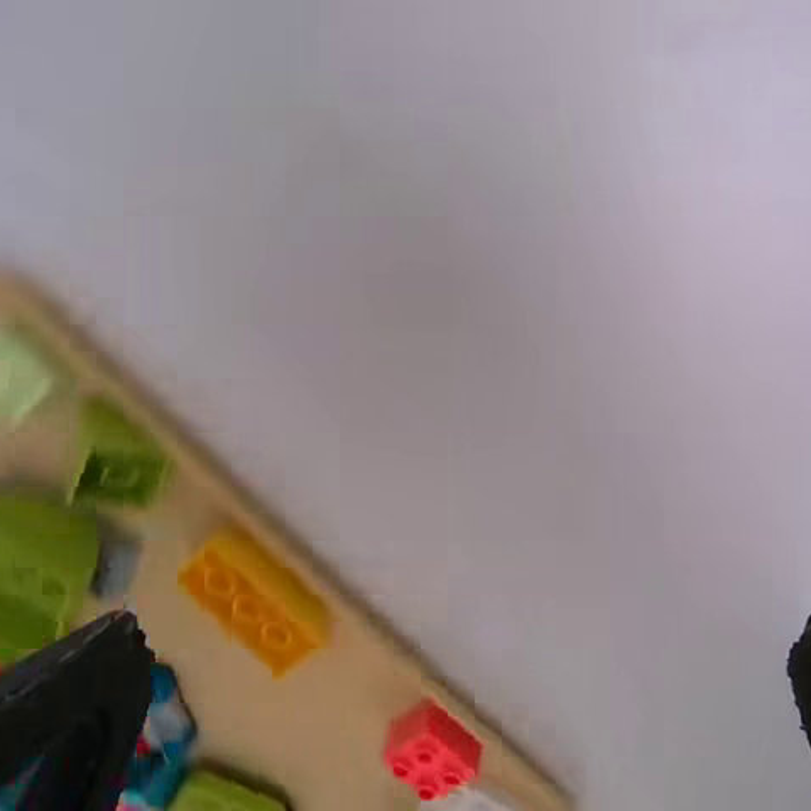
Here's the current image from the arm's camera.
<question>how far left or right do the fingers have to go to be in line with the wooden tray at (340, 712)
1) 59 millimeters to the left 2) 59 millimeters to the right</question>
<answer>1)</answer>
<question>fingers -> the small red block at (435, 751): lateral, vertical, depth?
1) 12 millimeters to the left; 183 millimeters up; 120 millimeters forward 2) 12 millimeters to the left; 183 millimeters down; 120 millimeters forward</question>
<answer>2)</answer>
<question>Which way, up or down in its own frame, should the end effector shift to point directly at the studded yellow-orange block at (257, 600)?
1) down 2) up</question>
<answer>1)</answer>
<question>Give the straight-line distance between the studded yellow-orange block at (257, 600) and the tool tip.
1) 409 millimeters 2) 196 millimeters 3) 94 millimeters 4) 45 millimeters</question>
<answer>2)</answer>
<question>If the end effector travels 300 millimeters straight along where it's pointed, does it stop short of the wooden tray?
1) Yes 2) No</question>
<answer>2)</answer>
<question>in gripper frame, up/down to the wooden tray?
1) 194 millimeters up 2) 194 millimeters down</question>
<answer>2)</answer>
